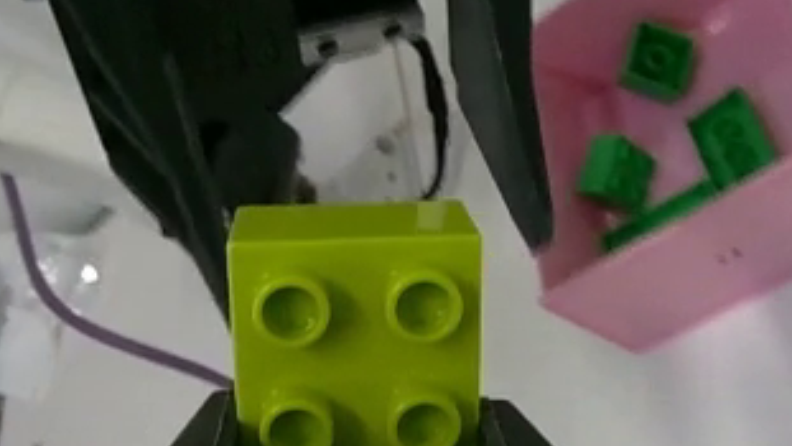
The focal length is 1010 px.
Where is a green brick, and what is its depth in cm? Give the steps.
Position in the image: (658, 72)
Opposite edges: (630, 52), (693, 73)
Size in pixels = sqrt((693 - 630)^2 + (73 - 52)^2) = 66 px
Real size: about 3.4 cm
Distance from the camera = focal length * real size / size in pixels = 1010 * 3.4 / 66 = 52.0 cm
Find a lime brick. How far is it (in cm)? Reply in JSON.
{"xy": [352, 296], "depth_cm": 12.5}
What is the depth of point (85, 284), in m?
1.01
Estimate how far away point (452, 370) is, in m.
0.13
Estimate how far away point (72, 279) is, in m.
1.01
